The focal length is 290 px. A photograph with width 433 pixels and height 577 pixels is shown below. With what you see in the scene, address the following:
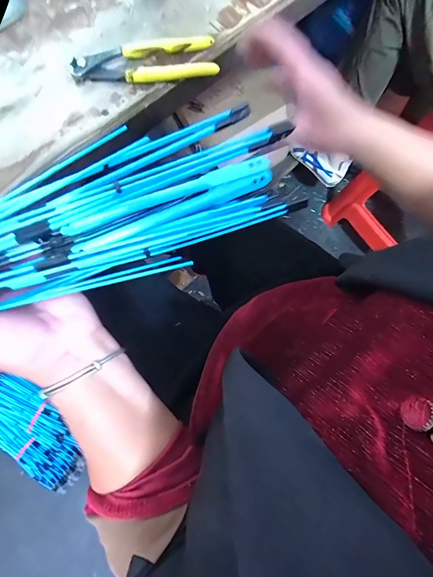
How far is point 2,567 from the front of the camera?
88.9 centimetres

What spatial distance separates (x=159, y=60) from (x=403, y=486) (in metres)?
0.451

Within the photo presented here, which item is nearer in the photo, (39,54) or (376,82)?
(39,54)

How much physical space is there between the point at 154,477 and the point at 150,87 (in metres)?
0.396

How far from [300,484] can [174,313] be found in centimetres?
31.3

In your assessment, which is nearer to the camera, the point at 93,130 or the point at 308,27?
the point at 93,130

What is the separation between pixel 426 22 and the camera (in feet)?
1.990

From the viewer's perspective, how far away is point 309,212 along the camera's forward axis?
3.886 ft

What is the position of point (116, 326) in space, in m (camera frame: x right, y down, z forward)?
(-0.123, 0.046, 0.359)

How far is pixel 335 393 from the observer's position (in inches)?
6.08

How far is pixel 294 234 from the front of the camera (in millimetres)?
462

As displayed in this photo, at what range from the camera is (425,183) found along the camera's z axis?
0.897 feet

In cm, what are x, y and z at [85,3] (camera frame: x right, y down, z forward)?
(-16.9, -36.5, 37.6)

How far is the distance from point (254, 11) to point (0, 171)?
0.369 meters

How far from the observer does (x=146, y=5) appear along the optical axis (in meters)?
0.380

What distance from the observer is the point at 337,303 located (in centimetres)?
25.2

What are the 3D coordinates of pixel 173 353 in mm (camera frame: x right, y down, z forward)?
(-56, 85, 382)

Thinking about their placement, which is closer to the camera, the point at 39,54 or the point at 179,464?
the point at 179,464

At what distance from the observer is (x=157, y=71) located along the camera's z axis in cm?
33.4

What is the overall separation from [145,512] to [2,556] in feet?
3.667

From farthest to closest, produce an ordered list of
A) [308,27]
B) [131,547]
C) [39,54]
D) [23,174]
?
[308,27]
[39,54]
[23,174]
[131,547]

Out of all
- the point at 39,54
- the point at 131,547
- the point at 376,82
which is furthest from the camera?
the point at 376,82

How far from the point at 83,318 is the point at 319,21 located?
56.21 inches
